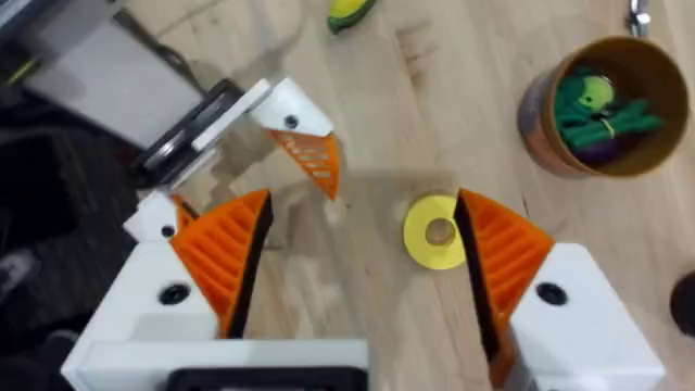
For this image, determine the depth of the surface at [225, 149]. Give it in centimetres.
48.2 centimetres
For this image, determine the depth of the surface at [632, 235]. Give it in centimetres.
49.6 centimetres
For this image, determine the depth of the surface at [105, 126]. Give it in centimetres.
24.4 centimetres
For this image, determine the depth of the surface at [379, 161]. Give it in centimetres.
48.6 centimetres
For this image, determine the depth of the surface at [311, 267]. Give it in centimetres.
48.9 centimetres
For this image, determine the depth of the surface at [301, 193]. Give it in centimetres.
48.6 centimetres
